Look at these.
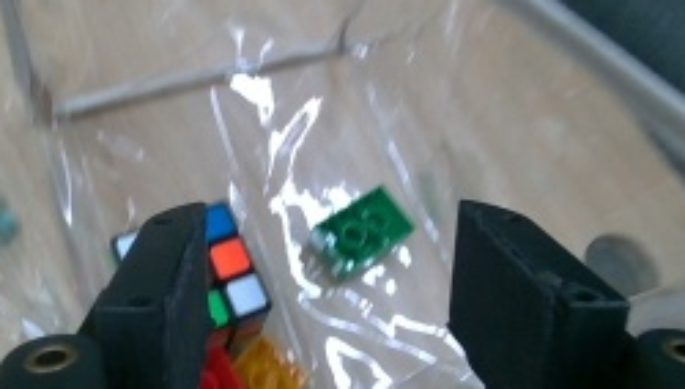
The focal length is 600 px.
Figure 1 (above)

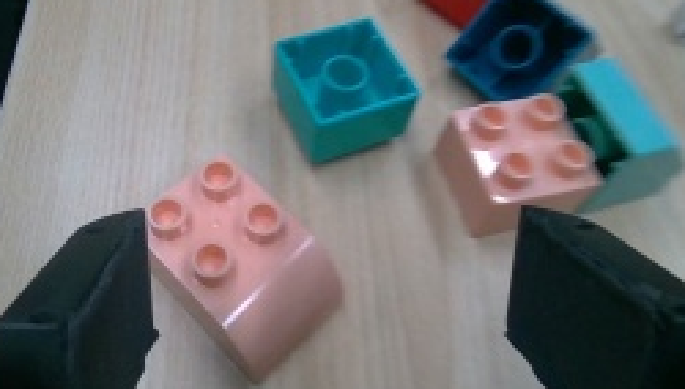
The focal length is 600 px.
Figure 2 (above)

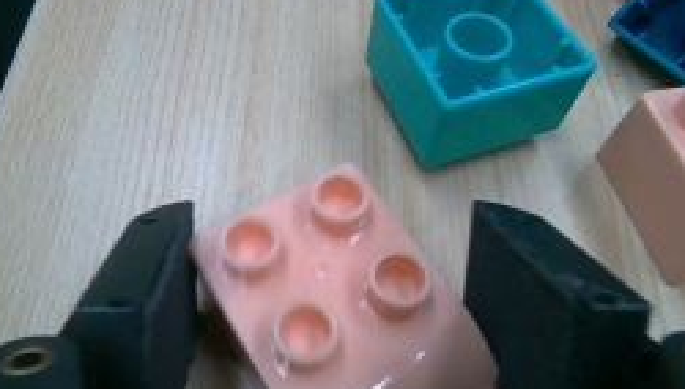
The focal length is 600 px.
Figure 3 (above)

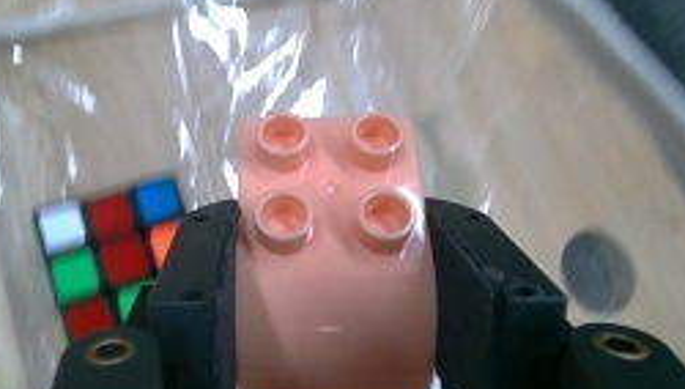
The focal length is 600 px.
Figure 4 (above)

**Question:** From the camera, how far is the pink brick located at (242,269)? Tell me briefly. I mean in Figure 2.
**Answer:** 13.8 cm from the camera.

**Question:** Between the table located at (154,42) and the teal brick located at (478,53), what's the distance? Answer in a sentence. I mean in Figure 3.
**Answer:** It's about 7.5 cm.

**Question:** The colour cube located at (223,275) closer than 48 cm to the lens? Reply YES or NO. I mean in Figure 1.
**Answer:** YES

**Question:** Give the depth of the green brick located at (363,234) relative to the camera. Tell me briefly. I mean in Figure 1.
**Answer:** Estimated at 32.1 cm.

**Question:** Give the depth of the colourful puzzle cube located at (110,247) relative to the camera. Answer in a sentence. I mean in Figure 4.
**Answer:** I'd estimate 21.5 cm.

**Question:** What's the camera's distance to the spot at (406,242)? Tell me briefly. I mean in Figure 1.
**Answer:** Maybe 35.1 cm.

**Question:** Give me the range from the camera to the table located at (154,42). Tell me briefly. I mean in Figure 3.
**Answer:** 14.1 cm, roughly.

